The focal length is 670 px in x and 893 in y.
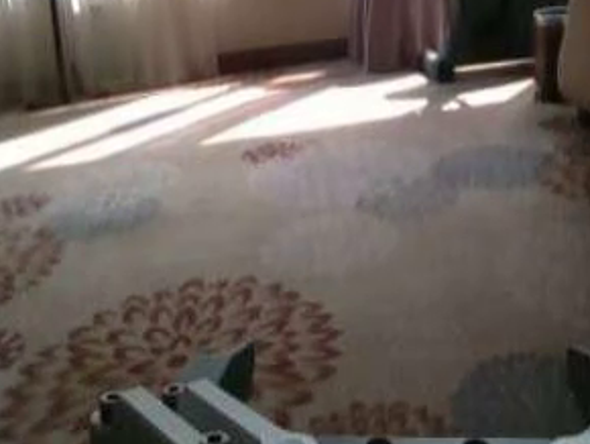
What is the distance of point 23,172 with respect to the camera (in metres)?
2.478

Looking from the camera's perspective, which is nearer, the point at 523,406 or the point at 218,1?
the point at 523,406

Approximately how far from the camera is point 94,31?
3691 millimetres

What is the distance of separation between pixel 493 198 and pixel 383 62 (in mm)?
1765

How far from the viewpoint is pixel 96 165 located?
7.957ft

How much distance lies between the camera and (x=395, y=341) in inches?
46.16

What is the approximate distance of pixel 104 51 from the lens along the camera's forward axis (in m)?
3.710

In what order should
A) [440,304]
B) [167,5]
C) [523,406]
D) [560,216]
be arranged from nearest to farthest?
[523,406] → [440,304] → [560,216] → [167,5]

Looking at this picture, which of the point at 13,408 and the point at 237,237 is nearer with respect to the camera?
the point at 13,408

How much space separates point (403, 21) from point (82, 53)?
5.716 ft

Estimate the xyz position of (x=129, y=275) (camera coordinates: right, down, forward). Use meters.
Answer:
(-0.368, 0.086, 1.570)

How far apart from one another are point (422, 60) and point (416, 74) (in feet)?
0.281

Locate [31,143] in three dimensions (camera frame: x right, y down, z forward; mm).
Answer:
(-1064, -250, 2848)

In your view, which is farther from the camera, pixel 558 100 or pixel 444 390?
pixel 558 100

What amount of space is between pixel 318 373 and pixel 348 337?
109mm

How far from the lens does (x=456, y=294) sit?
1.284 meters

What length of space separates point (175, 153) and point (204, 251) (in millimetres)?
868

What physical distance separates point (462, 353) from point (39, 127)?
2.555m

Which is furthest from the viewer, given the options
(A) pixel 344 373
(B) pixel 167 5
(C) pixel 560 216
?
(B) pixel 167 5

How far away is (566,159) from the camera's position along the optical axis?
6.065ft

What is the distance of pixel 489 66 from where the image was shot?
3091 millimetres

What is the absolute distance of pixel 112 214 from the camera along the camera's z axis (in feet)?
6.436

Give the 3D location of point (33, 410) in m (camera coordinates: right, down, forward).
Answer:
(-0.418, 0.225, 1.160)
